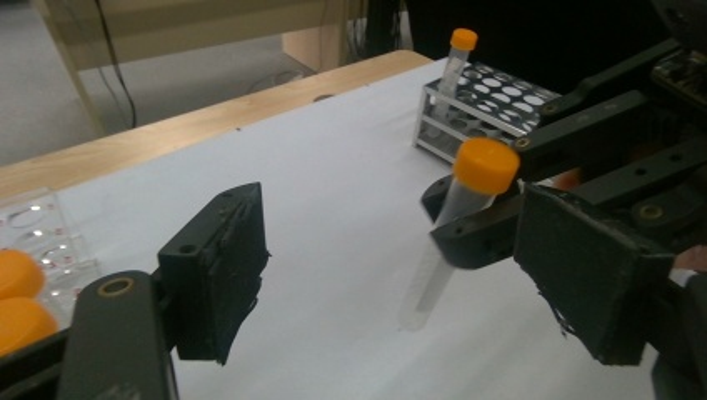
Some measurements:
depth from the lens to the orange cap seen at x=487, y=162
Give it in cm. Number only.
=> 12.1
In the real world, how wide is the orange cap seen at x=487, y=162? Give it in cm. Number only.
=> 2.1
